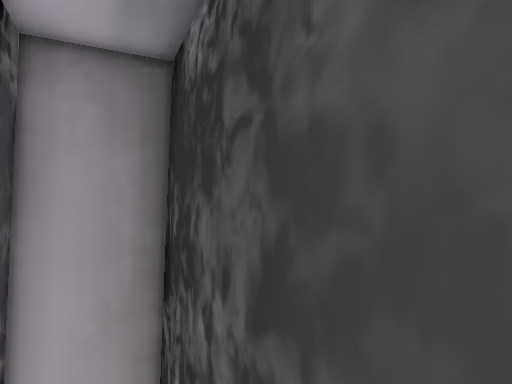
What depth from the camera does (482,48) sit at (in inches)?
2.80

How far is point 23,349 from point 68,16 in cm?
34.3

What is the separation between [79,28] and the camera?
35.2 centimetres

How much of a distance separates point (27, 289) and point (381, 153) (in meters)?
0.407

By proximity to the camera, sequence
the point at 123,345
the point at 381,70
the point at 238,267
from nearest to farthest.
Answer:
the point at 381,70, the point at 238,267, the point at 123,345

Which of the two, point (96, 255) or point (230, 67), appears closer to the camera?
point (230, 67)

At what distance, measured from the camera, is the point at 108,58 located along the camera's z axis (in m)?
0.402

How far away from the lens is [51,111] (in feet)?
1.244

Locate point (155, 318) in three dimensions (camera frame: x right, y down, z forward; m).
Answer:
(-0.122, 0.154, 0.422)

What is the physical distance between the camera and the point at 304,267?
0.131 m

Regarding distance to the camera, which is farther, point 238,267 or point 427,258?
point 238,267

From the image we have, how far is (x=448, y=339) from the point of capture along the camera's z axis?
76 mm

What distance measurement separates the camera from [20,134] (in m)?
0.368

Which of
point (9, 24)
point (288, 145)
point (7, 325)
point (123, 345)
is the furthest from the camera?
point (123, 345)

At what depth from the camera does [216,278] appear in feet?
0.759

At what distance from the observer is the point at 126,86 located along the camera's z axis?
410 mm

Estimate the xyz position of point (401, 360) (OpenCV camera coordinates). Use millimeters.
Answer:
(37, 42, 87)

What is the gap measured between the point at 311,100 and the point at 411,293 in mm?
77

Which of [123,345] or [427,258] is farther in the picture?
[123,345]

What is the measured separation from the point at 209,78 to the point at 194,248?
5.41 inches

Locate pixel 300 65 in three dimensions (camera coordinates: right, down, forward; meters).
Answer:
(0.018, -0.051, 0.139)

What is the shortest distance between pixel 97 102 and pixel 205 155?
205mm
